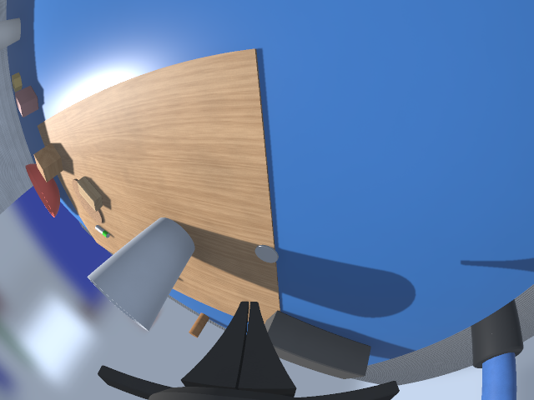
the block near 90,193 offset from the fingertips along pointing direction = 16.1 centimetres
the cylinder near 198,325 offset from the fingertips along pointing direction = 18.7 centimetres
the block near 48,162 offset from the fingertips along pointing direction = 18.2 centimetres
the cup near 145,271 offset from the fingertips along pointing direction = 5.1 centimetres
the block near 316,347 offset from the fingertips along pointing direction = 6.5 centimetres
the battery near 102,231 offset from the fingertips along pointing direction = 22.8 centimetres
